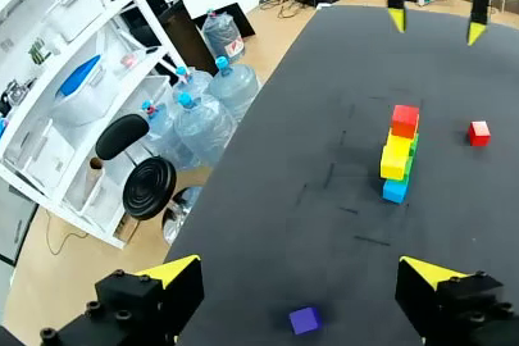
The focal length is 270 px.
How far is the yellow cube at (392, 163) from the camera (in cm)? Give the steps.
True size: about 3.8 cm
Edges: (389, 178), (397, 148)
Apparent size = sqrt((397 - 389)^2 + (178 - 148)^2) = 31 px
Depth = focal length * true size / apparent size = 270 * 3.8 / 31 = 33.1 cm
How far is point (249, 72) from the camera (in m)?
1.342
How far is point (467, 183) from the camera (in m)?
0.358
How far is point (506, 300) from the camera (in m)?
0.247
